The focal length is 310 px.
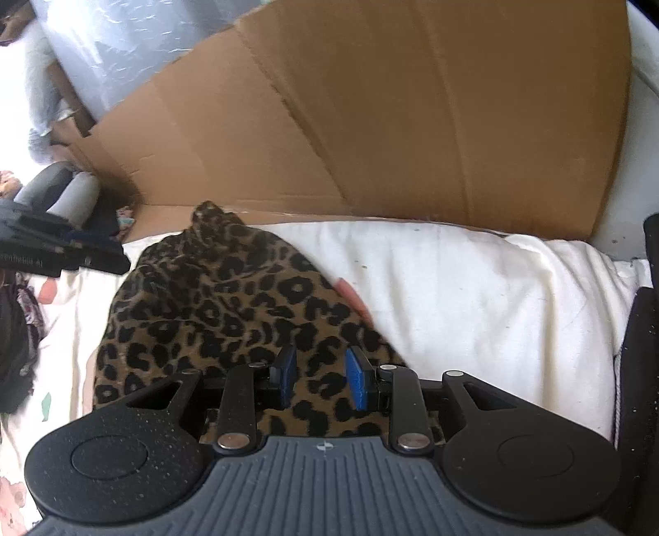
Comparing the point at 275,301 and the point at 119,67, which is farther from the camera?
the point at 119,67

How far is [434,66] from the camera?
0.16m

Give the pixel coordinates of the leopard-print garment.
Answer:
(231, 305)

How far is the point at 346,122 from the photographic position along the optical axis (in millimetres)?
232

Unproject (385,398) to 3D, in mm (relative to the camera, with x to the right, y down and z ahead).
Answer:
(18, 37, 91)

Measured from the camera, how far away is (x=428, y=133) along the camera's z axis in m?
0.21

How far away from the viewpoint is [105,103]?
0.44 m

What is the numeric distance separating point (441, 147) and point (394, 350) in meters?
0.16

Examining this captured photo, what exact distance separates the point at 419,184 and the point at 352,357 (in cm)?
18.4

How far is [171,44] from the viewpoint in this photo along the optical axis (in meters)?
0.30

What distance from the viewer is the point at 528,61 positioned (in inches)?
4.71

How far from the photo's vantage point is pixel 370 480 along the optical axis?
0.148 ft

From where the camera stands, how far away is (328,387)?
176 mm

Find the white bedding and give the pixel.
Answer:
[474, 297]

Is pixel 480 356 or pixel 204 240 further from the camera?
pixel 204 240

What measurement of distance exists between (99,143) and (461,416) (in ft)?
2.41

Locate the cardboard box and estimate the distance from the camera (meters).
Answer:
[371,124], 0.223 meters

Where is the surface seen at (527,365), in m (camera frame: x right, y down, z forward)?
(0.117, 0.050, 0.147)

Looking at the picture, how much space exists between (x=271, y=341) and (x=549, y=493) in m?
0.19
